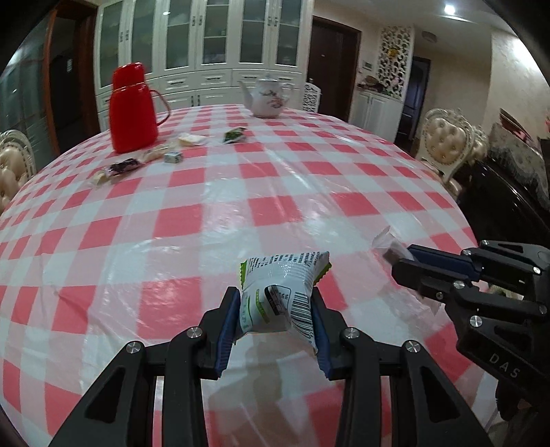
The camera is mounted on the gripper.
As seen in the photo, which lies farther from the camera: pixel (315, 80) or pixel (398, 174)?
pixel (315, 80)

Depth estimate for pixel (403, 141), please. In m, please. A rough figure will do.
around 3.04 m

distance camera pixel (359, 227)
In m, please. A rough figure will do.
around 0.23 m

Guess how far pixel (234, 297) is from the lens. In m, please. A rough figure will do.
around 0.10 m

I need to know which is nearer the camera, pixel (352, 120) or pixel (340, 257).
pixel (340, 257)

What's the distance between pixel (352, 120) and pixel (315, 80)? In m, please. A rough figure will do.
around 0.97 m

